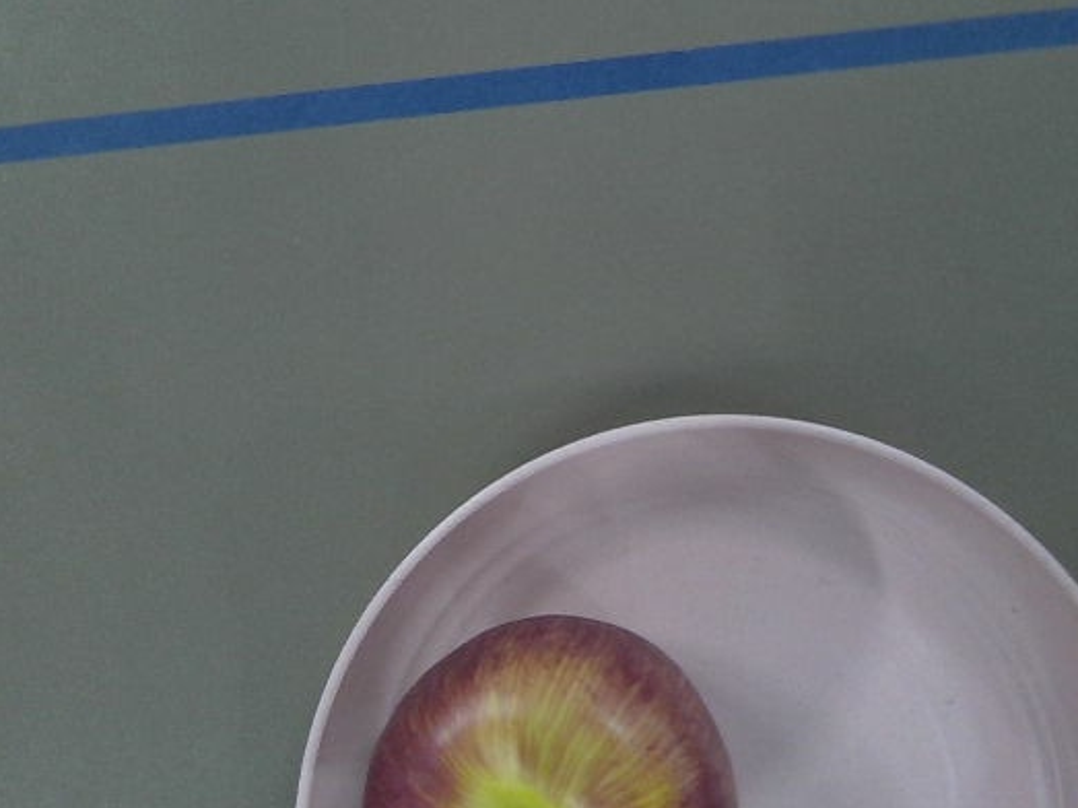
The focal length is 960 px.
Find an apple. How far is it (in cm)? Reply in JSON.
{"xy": [553, 757], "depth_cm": 17.5}
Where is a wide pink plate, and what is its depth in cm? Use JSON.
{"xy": [928, 705], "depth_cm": 23.6}
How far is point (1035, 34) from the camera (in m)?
0.25
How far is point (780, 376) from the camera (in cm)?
24.8
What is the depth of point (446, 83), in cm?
25.5
